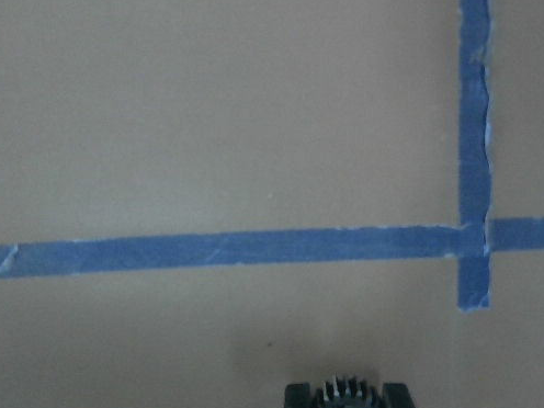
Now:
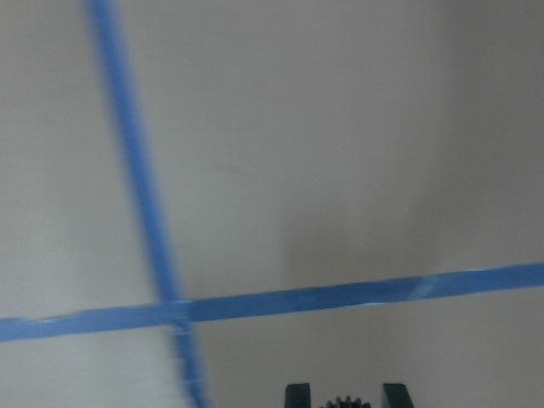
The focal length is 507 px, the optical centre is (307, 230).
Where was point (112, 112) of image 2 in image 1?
out of view
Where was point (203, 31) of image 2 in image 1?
out of view
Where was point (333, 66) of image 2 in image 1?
out of view
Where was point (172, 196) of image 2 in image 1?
out of view
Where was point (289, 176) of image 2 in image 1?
out of view
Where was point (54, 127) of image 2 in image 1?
out of view
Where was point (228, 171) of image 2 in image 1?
out of view
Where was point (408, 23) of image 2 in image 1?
out of view
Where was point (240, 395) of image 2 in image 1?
out of view
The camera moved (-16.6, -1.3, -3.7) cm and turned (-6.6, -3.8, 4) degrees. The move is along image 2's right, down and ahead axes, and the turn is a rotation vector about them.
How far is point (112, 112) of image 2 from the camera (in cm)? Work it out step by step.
Match in image 1: out of view, so can't triangulate
Estimated depth ≈ 20.1 cm
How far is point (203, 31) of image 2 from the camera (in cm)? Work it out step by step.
Match in image 1: out of view, so can't triangulate
Estimated depth ≈ 19.3 cm
